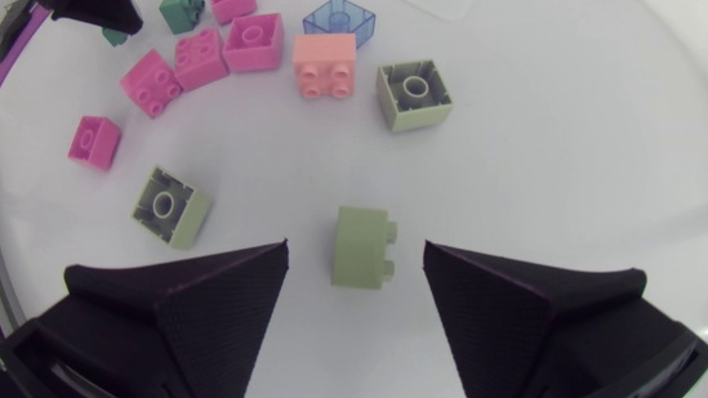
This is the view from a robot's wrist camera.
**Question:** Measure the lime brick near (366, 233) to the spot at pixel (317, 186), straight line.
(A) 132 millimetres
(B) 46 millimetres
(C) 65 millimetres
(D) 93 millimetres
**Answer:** B

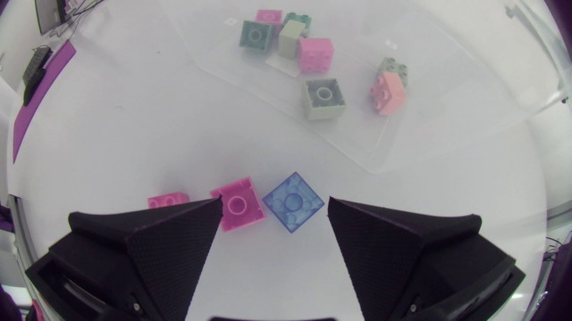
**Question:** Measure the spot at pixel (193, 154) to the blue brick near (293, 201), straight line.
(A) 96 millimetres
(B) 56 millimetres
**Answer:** A

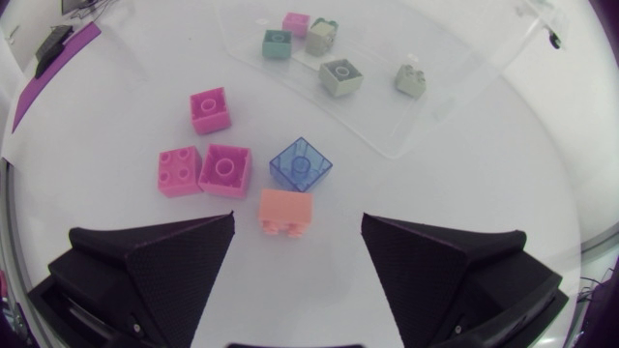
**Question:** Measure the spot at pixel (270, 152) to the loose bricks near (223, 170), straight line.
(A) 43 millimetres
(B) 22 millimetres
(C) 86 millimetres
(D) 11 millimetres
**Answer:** A

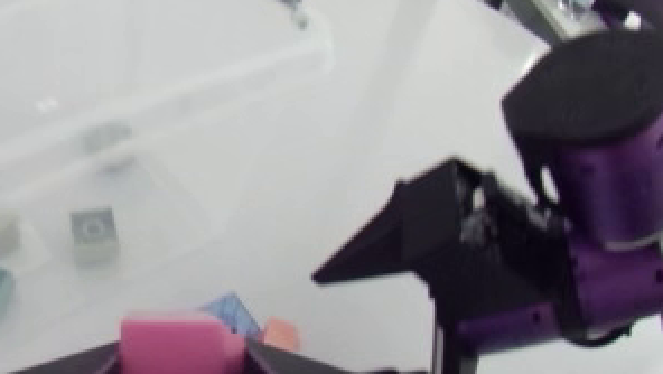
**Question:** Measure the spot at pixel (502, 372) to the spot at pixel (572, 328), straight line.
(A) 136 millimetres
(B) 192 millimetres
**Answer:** B

